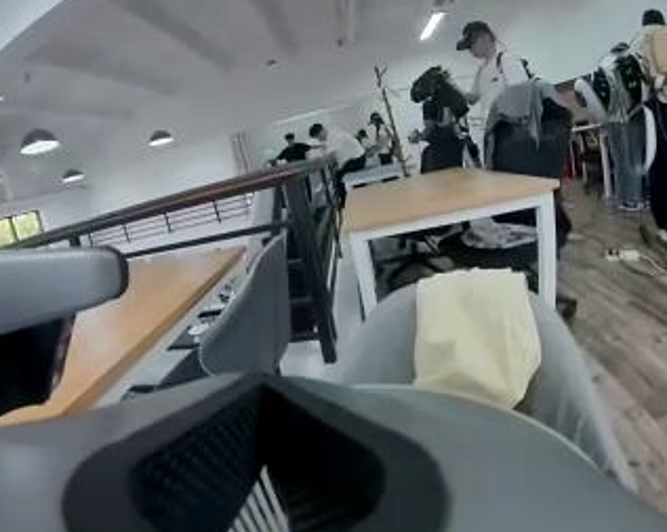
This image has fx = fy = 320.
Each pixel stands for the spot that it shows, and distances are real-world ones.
Point [76, 232] and point [57, 3] are 1.12 m apart.
The actual distance between point [522, 131] and point [356, 211] is close to 0.94 m.
The distance from the camera to point [293, 352] is 1.51 m.
The depth at point [537, 87] is 1.22 m.
The image puts point [76, 232] at a depth of 1.26 m.
The distance separating point [293, 352] and point [499, 398] is roughly 1.26 m.
Point [57, 3] sits 0.79 m from the camera.
